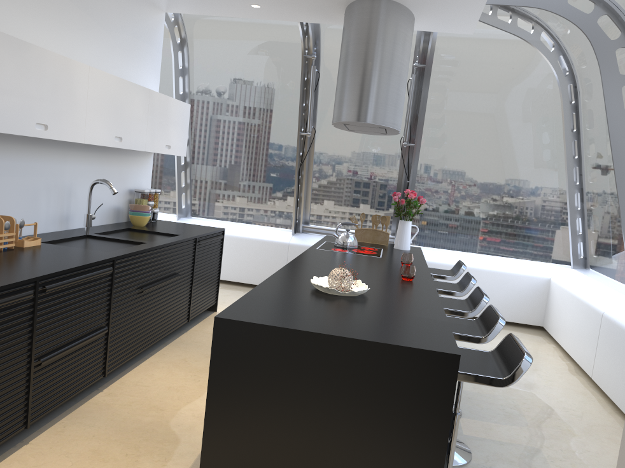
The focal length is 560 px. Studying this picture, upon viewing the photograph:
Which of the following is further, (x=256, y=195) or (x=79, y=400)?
(x=256, y=195)

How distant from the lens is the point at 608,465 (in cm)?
332

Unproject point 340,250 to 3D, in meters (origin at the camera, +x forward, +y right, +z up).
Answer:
(4.96, 0.25, -0.14)

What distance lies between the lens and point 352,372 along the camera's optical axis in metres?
2.28

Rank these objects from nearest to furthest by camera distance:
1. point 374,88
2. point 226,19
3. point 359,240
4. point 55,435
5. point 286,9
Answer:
1. point 55,435
2. point 374,88
3. point 286,9
4. point 359,240
5. point 226,19

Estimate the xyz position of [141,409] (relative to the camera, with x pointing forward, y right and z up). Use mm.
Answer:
(3329, -1011, -1038)

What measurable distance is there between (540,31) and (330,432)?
4.88 m

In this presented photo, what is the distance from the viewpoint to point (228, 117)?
23.0 ft

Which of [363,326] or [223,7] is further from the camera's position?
[223,7]

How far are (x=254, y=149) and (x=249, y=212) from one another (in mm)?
843

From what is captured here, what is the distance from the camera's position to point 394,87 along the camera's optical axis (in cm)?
457

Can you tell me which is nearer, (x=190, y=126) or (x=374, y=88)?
(x=374, y=88)

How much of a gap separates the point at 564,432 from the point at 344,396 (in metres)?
2.19

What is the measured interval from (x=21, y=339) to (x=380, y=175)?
196 inches

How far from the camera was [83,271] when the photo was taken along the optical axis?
3.10 m

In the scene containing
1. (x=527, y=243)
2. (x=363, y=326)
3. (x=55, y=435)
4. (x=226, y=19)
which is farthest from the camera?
(x=527, y=243)

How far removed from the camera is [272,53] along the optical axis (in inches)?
259

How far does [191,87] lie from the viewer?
694 cm

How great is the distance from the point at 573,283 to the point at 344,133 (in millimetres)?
3048

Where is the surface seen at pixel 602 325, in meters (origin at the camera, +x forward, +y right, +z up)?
(4.68, 2.39, -0.76)

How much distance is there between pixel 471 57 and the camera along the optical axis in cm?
619

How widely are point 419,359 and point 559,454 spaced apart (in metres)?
1.76

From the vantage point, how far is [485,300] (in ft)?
11.6
